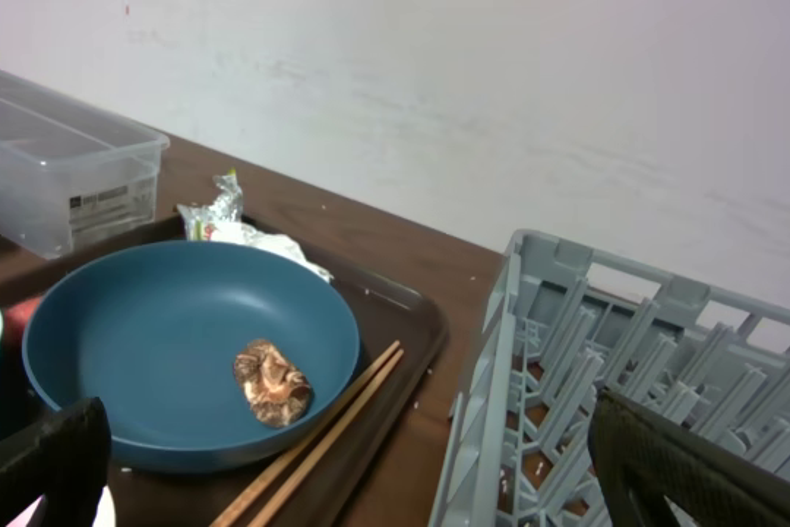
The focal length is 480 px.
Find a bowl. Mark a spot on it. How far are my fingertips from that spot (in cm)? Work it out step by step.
Where the fingertips would meet: pixel (347, 435), depth ≈ 9.5 cm
Bowl: pixel (142, 327), depth ≈ 34.7 cm
Ahead = object depth - fingertip depth = 34.7 - 9.5 = 25.2 cm
Right of the fingertips ≈ -15.0 cm
Down from the fingertips ≈ 1.4 cm
Straight-line distance = sqrt(ahead^2 + right^2 + down^2) = sqrt(25.2^2 + (-15.0)^2 + 1.4^2) = 29.4 cm
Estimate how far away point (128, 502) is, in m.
0.243
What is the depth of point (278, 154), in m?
0.696
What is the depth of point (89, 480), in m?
0.086
